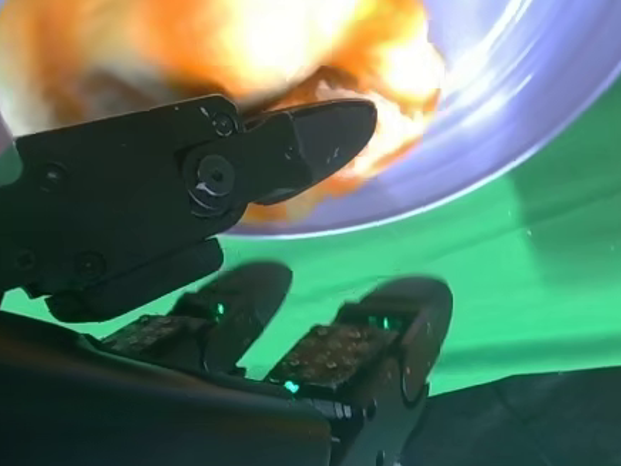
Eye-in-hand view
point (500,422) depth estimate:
68.9 centimetres
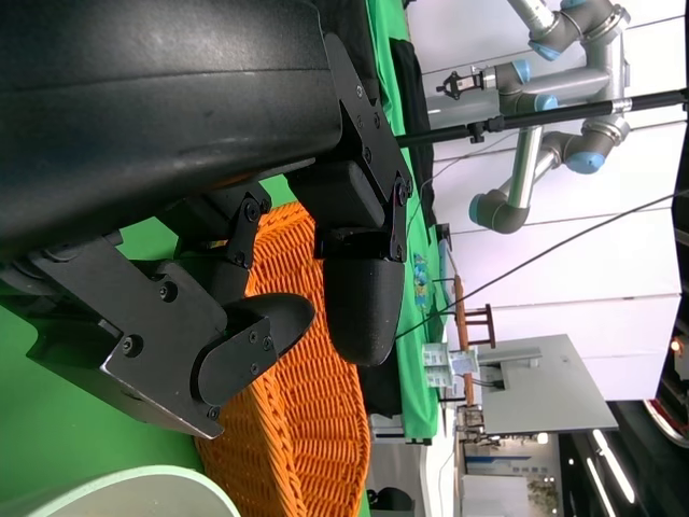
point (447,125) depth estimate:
162.5 centimetres
